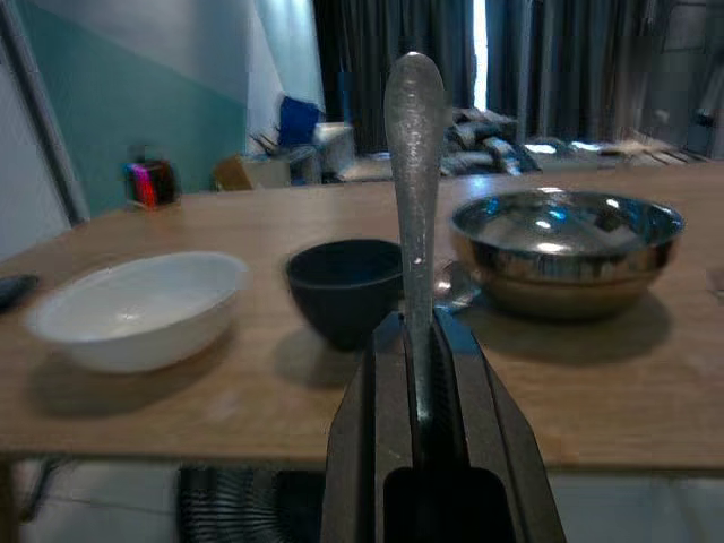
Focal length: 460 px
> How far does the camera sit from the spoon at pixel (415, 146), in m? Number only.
0.113
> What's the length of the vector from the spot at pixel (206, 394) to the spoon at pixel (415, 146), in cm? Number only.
25.9
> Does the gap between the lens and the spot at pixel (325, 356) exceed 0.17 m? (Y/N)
Y
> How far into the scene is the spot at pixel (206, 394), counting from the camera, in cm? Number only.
31.1
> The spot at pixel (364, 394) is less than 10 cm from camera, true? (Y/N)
Y
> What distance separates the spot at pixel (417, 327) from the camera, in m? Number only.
0.095
